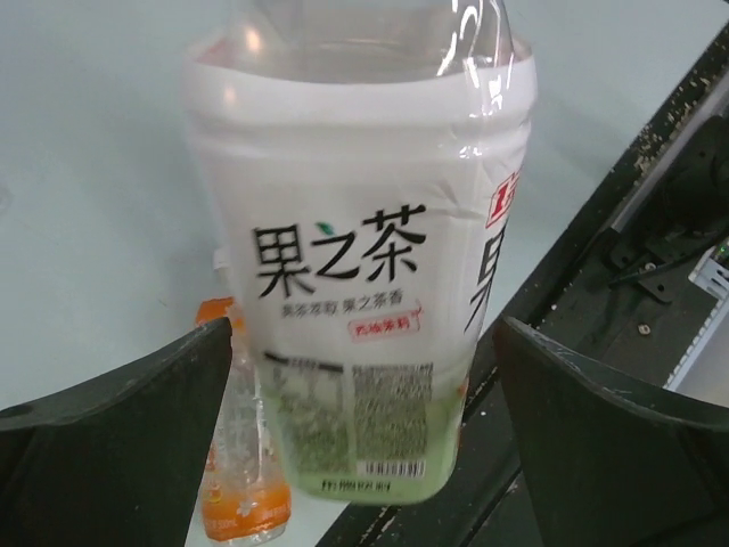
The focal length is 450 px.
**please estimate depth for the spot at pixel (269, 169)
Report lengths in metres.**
About 0.090 metres.

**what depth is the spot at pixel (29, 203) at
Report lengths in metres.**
About 0.413 metres.

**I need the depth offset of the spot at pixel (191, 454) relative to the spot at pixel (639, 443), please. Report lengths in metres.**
About 0.045 metres.

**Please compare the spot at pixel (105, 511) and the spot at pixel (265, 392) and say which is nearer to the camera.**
The spot at pixel (105, 511).

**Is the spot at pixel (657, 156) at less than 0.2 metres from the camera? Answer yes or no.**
No.

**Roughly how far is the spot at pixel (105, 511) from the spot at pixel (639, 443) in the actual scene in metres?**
About 0.092 metres.

